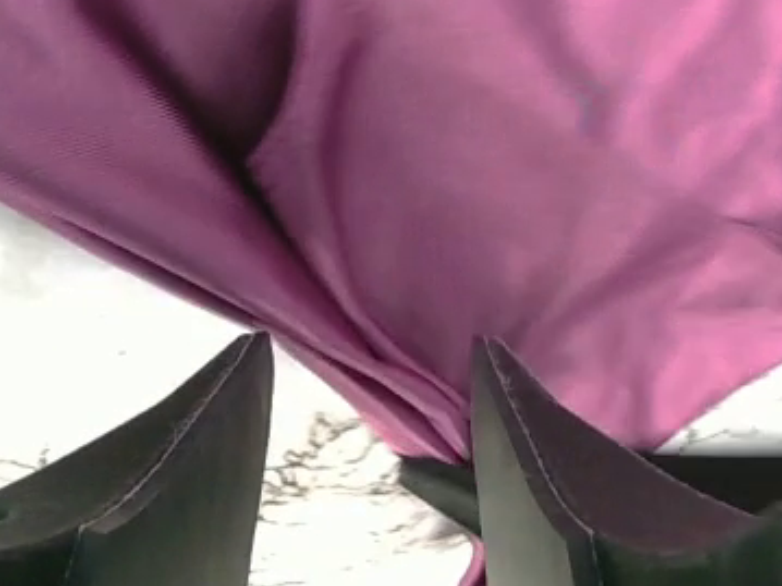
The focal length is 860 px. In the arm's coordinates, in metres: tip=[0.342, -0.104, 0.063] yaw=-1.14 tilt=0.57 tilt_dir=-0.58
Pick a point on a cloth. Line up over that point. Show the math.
Cloth: at (567, 40)
Where the gripper would land: (291, 253)
Offset right in the image ≈ 0.070 m
Offset up in the image ≈ 0.032 m
Image right, in the arm's axes = (cos(yaw), sin(yaw)) = (cos(-1.14), sin(-1.14)) = (0.418, -0.909)
Image up, in the arm's axes = (-sin(yaw), cos(yaw)) = (0.909, 0.418)
Move = offset right * image right + offset up * image up = 0.070 * (0.418, -0.909) + 0.032 * (0.909, 0.418) = (0.058, -0.050) m
Target = tip + move = (0.342, -0.104) + (0.058, -0.050) = (0.400, -0.154) m
Distance to move = sqrt(0.058^2 + (-0.050)^2) = 0.077 m
Lined up before moving (within 0.02 m)? 0.077 >= 0.02, so no
